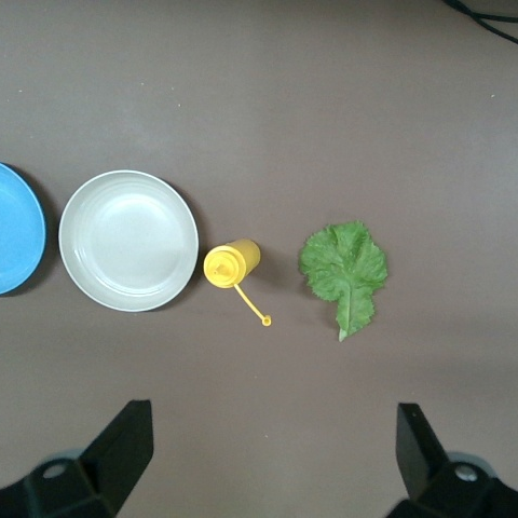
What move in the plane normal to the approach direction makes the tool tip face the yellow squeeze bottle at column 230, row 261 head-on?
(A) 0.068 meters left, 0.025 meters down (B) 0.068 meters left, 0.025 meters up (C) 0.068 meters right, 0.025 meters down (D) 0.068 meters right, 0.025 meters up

B

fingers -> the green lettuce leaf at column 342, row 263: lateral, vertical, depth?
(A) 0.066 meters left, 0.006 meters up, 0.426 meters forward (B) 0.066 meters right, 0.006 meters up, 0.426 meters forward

B

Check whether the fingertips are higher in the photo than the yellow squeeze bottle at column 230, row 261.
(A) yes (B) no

B

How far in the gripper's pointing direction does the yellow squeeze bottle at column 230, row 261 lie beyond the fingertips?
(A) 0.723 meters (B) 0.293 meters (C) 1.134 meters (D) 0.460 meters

B

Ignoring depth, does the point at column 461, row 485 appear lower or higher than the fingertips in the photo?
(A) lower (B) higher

A

